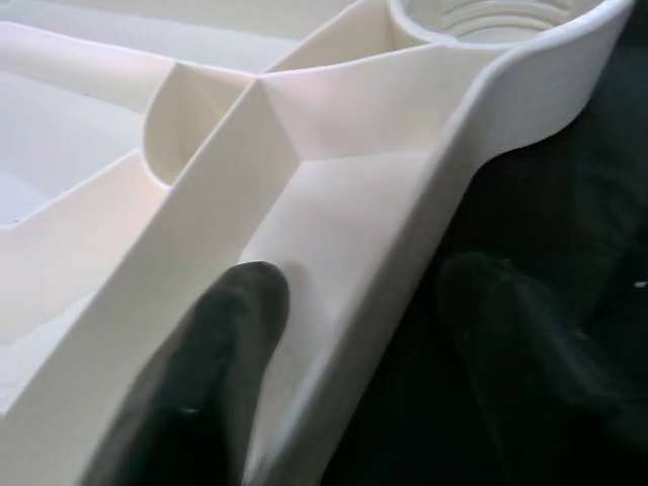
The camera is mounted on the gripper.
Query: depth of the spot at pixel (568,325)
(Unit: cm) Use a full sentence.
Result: The z-distance from the camera to the spot at pixel (568,325) is 6.3 centimeters.
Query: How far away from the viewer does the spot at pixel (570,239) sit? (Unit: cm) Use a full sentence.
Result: Relative to the camera, the spot at pixel (570,239) sits at a depth of 10.4 centimeters.
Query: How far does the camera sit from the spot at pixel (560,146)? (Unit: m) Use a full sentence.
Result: From the lens, the spot at pixel (560,146) is about 0.117 meters away.
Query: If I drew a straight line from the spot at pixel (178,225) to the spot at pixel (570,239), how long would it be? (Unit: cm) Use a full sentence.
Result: Between the spot at pixel (178,225) and the spot at pixel (570,239), the distance is 10.5 centimeters.
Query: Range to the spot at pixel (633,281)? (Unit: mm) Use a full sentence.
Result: From the lens, the spot at pixel (633,281) is about 94 millimeters away.
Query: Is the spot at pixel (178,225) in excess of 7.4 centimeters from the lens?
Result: Yes.
